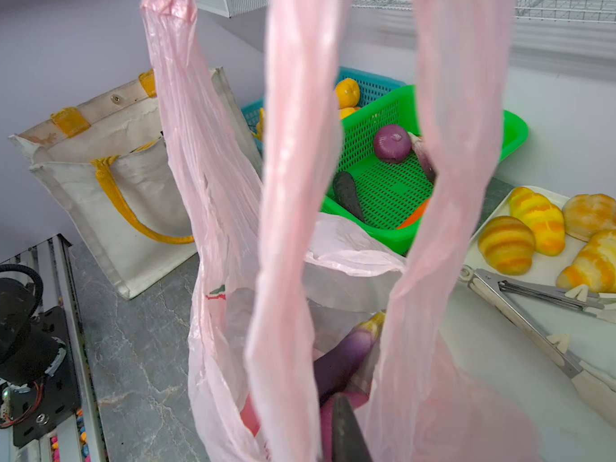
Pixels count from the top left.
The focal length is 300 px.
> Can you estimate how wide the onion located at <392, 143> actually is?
7.2 centimeters
